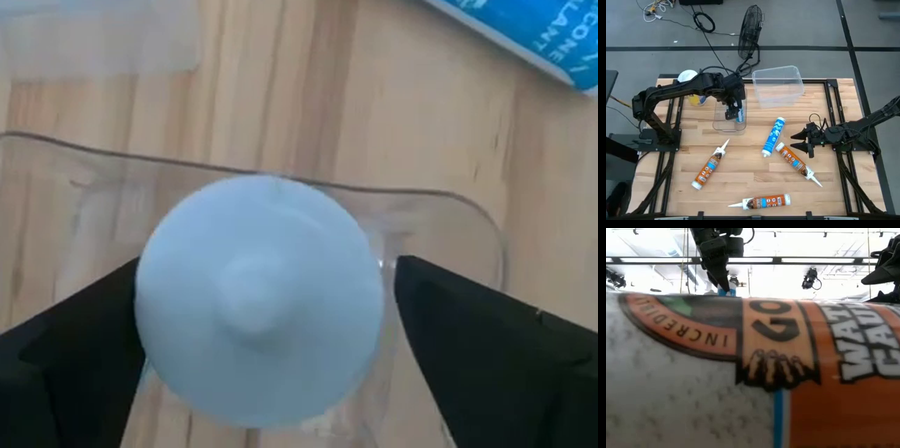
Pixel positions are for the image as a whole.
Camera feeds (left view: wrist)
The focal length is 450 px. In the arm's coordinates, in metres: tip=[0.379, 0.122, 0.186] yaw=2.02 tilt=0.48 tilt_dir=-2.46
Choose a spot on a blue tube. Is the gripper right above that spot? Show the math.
Blue tube: pixel (536, 8)
Spot straight below the gripper: (280, 279)
Offset right in the image ≈ 0.142 m
Offset up in the image ≈ 0.145 m
Image right, in the arm's axes = (cos(yaw), sin(yaw)) = (cos(2.02), sin(2.02)) = (-0.434, 0.901)
Image up, in the arm's axes = (-sin(yaw), cos(yaw)) = (-0.901, -0.434)
Move = offset right × image right + offset up × image up = 0.142 × (-0.434, 0.901) + 0.145 × (-0.901, -0.434) = (-0.192, 0.065) m
Target = tip + move = (0.379, 0.122) + (-0.192, 0.065) = (0.187, 0.187) m
Length of the move = √((-0.192)² + 0.065²) = 0.203 m
Lined up (within 0.02 m)? 0.203 ≥ 0.02, so no
